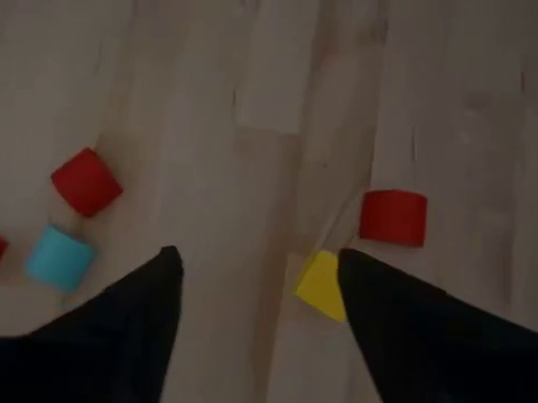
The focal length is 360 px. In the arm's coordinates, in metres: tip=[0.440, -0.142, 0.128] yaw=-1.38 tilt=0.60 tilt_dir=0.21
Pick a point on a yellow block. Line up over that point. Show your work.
Yellow block: at (316, 290)
Going straight down, the gripper lands at: (253, 284)
Error right in the image ~ 0.033 m
Error up in the image ~ -0.004 m
Image right, in the arm's axes = (cos(yaw), sin(yaw)) = (cos(-1.38), sin(-1.38)) = (0.190, -0.982)
Image up, in the arm's axes = (-sin(yaw), cos(yaw)) = (0.982, 0.190)
Move = error right * image right + error up * image up = 0.033 * (0.190, -0.982) + (-0.004) * (0.982, 0.190) = (0.002, -0.033) m
New position = tip + move = (0.440, -0.142) + (0.002, -0.033) = (0.442, -0.175) m
Length of the move = sqrt(0.002**2 + (-0.033)**2) = 0.033 m
Already lined up (within 0.02 m)? 0.033 >= 0.02, so no
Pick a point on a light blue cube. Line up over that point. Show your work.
Light blue cube: at (59, 259)
Going straight down, the gripper lands at: (253, 284)
Error right in the image ~ -0.118 m
Error up in the image ~ 0.015 m
Image right, in the arm's axes = (cos(yaw), sin(yaw)) = (cos(-1.38), sin(-1.38)) = (0.190, -0.982)
Image up, in the arm's axes = (-sin(yaw), cos(yaw)) = (0.982, 0.190)
Move = error right * image right + error up * image up = -0.118 * (0.190, -0.982) + 0.015 * (0.982, 0.190) = (-0.008, 0.119) m
New position = tip + move = (0.440, -0.142) + (-0.008, 0.119) = (0.432, -0.023) m
Length of the move = sqrt((-0.008)**2 + 0.119**2) = 0.119 m
Already lined up (within 0.02 m)? 0.119 >= 0.02, so no
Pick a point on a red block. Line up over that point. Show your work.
Red block: at (87, 186)
Going straight down, the gripper lands at: (253, 284)
Error right in the image ~ -0.103 m
Error up in the image ~ 0.060 m
Image right, in the arm's axes = (cos(yaw), sin(yaw)) = (cos(-1.38), sin(-1.38)) = (0.190, -0.982)
Image up, in the arm's axes = (-sin(yaw), cos(yaw)) = (0.982, 0.190)
Move = error right * image right + error up * image up = -0.103 * (0.190, -0.982) + 0.060 * (0.982, 0.190) = (0.039, 0.113) m
New position = tip + move = (0.440, -0.142) + (0.039, 0.113) = (0.479, -0.029) m
Length of the move = sqrt(0.039**2 + 0.113**2) = 0.120 m
Already lined up (within 0.02 m)? 0.120 >= 0.02, so no
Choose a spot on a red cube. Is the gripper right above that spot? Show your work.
Red cube: at (393, 213)
Going straight down, the gripper lands at: (253, 284)
Error right in the image ~ 0.083 m
Error up in the image ~ 0.040 m
Image right, in the arm's axes = (cos(yaw), sin(yaw)) = (cos(-1.38), sin(-1.38)) = (0.190, -0.982)
Image up, in the arm's axes = (-sin(yaw), cos(yaw)) = (0.982, 0.190)
Move = error right * image right + error up * image up = 0.083 * (0.190, -0.982) + 0.040 * (0.982, 0.190) = (0.055, -0.074) m
New position = tip + move = (0.440, -0.142) + (0.055, -0.074) = (0.495, -0.216) m
Length of the move = sqrt(0.055**2 + (-0.074)**2) = 0.092 m
Lined up (within 0.02 m)? 0.092 >= 0.02, so no
